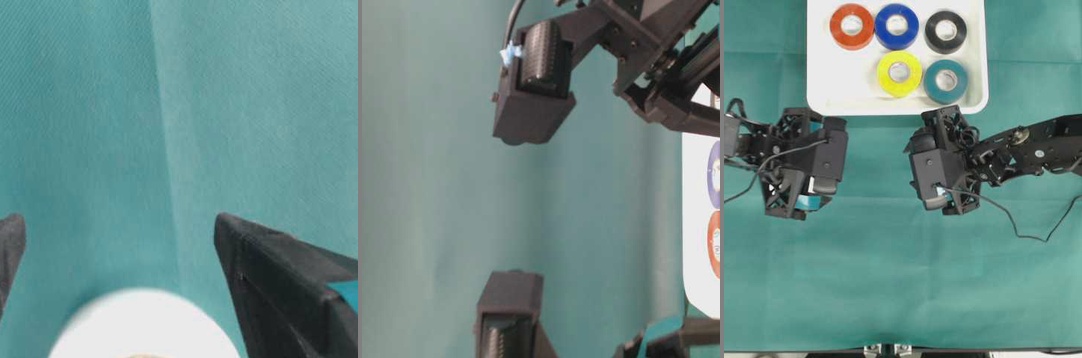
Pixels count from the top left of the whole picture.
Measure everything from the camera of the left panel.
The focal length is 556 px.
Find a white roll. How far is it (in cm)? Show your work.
Pixel: (143, 348)
Opposite edges: (58, 341), (231, 342)
Size in the image = sqrt((231 - 58)^2 + (342 - 341)^2) = 173 px
Real size: about 6.2 cm
Distance from the camera = focal length * real size / size in the image = 556 * 6.2 / 173 = 19.9 cm
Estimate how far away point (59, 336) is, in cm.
20.8
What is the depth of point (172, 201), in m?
0.215
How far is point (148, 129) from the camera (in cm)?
21.4
